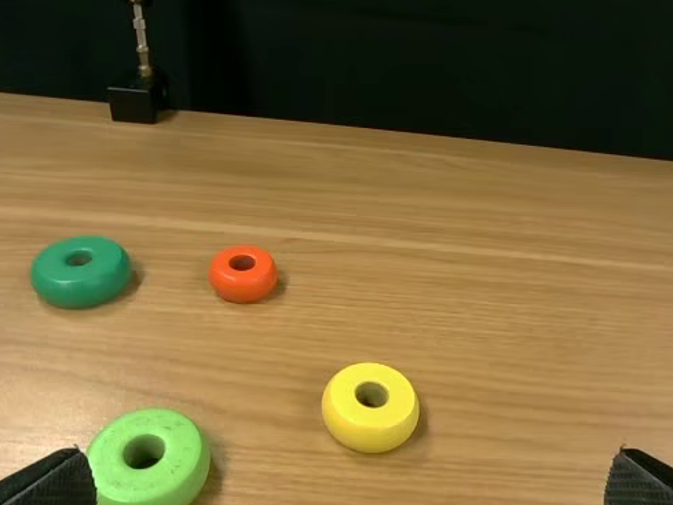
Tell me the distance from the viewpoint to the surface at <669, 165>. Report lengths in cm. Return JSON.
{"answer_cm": 59.6}

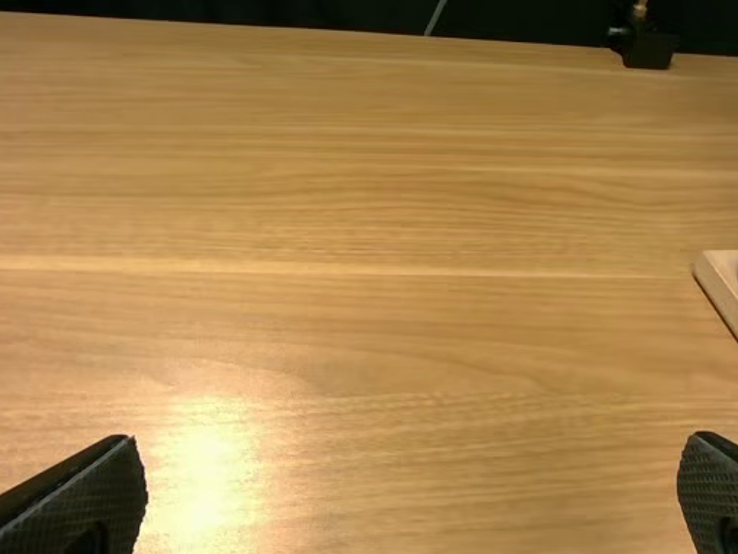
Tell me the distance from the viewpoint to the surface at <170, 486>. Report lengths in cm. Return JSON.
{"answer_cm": 22.1}

